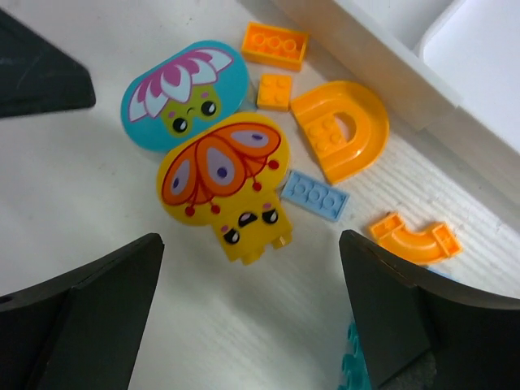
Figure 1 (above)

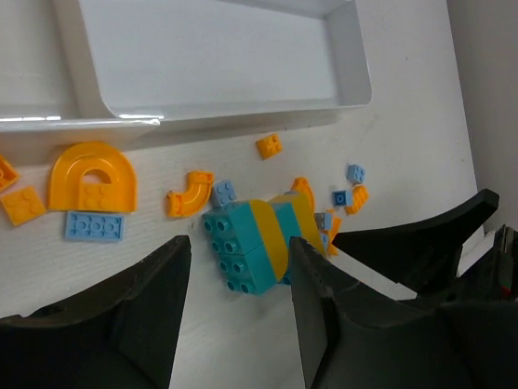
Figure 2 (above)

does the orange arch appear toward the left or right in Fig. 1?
right
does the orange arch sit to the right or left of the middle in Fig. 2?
left
